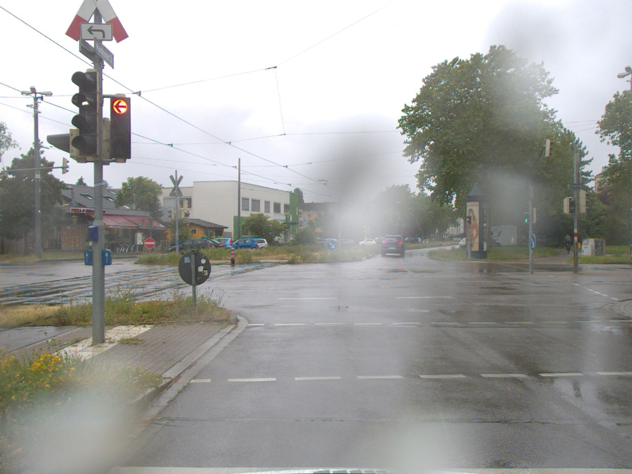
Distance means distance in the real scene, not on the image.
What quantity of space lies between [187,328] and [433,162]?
44.5 m

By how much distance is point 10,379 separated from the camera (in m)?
4.59

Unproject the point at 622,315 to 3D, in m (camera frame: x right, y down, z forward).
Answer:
(6.04, 1.47, 12.46)

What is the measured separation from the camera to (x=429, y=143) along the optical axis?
5097 cm

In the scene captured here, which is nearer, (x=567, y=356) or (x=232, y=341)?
(x=567, y=356)

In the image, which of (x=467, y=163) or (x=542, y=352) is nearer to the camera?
(x=542, y=352)

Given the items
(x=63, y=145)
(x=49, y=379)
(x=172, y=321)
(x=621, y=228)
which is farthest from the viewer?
(x=621, y=228)

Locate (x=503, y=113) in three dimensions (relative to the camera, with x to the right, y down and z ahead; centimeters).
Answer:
(1434, -897, 4843)

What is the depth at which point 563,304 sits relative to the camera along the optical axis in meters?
14.5

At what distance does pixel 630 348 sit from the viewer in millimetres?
8622

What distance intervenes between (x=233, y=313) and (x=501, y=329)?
4633 mm

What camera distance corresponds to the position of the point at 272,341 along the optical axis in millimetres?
9283

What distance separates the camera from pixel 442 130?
49.3 m

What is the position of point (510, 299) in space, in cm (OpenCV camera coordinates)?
(467, 143, 1518)

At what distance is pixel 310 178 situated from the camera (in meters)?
36.0

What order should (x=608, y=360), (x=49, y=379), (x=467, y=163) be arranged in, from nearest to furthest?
(x=49, y=379) → (x=608, y=360) → (x=467, y=163)

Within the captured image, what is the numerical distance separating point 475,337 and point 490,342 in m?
0.37

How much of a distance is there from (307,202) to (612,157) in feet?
75.7

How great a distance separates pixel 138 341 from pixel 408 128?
4862 cm

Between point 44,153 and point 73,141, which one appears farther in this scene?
point 44,153

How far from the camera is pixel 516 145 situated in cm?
5173

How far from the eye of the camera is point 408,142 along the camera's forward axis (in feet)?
184

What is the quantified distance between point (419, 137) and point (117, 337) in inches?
1883
